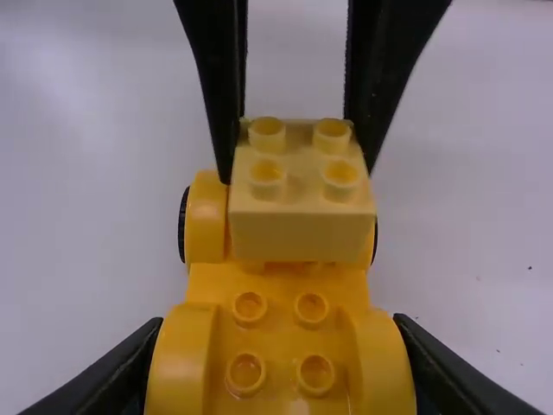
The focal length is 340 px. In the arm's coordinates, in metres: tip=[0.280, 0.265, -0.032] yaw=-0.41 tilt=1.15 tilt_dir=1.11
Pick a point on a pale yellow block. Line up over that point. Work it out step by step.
Pale yellow block: pixel (302, 220)
Spot straight below the gripper: (280, 335)
Offset right in the image ≈ 0.003 m
Offset up in the image ≈ 0.013 m
Image right, in the arm's axes = (cos(yaw), sin(yaw)) = (cos(-0.41), sin(-0.41)) = (0.917, -0.399)
Image up, in the arm's axes = (-sin(yaw), cos(yaw)) = (0.399, 0.917)
Move = offset right × image right + offset up × image up = 0.003 × (0.917, -0.399) + 0.013 × (0.399, 0.917) = (0.008, 0.011) m
New position = tip + move = (0.280, 0.265) + (0.008, 0.011) = (0.288, 0.276) m
Distance to move = √(0.008² + 0.011²) = 0.014 m
Lined up already (within 0.02 m)? 0.014 < 0.02, so yes
